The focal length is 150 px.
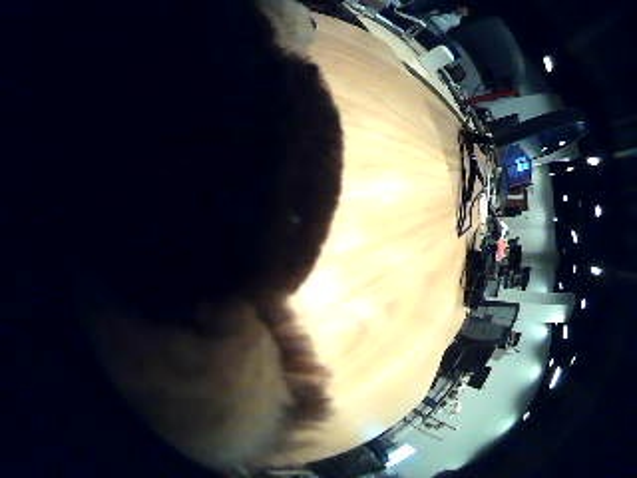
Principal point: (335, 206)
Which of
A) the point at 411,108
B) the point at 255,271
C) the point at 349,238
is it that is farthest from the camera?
the point at 411,108

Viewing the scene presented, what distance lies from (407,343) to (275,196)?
6.47 inches

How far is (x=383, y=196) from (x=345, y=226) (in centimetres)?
3.4

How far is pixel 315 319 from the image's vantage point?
0.07 m

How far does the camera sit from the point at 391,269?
0.305 feet

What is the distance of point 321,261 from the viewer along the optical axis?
71 mm

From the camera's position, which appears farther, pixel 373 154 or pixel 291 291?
pixel 373 154

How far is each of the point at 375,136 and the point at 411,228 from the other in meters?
0.07

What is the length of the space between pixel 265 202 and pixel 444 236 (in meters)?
0.17

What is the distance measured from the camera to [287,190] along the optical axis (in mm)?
65

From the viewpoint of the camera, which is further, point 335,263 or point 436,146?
point 436,146

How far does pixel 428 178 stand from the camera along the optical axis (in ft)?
0.41

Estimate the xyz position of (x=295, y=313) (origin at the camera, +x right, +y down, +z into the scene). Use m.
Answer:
(-0.018, 0.045, 0.063)

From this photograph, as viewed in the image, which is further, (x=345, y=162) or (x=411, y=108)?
(x=411, y=108)

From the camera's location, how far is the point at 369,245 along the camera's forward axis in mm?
85

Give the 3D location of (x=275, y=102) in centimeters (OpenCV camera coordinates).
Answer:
(-3.1, -6.1, 6.2)

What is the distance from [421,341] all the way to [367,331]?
101 millimetres

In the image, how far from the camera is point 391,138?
0.332ft

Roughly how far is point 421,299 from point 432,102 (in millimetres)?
446

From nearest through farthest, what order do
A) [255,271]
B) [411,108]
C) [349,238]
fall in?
[255,271]
[349,238]
[411,108]

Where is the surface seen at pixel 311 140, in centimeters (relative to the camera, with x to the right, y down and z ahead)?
(-1.2, -4.1, 7.1)

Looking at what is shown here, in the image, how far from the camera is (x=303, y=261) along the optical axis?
0.07 metres

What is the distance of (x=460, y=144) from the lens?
13.26 inches
